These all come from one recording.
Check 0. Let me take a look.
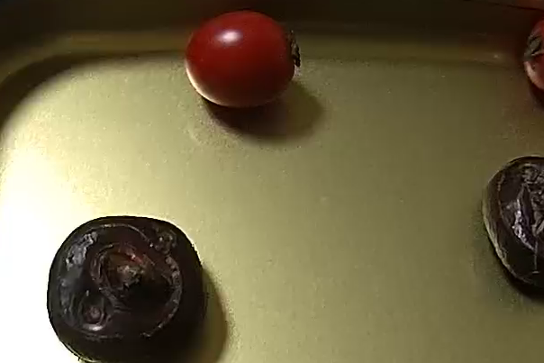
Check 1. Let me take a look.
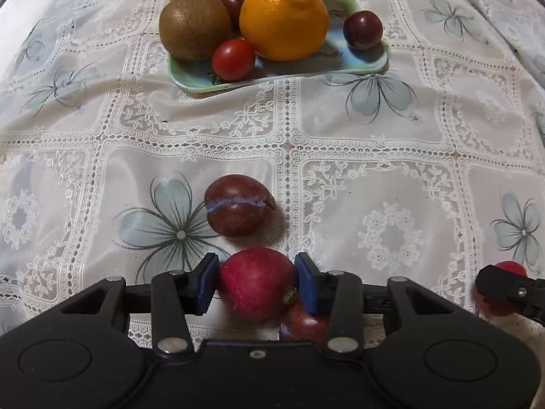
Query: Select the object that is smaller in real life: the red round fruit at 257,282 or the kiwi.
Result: the red round fruit
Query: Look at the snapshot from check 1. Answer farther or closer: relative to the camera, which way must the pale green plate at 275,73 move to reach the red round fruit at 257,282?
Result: closer
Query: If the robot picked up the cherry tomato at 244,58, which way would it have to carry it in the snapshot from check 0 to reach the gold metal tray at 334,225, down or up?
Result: down
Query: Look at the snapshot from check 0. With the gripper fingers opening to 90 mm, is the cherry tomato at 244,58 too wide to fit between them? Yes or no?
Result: no
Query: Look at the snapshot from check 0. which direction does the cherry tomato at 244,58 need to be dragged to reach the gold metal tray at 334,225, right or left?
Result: right
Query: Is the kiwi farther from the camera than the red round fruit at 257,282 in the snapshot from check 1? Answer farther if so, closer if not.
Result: farther
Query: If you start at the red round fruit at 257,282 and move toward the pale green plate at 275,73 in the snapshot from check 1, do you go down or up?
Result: up
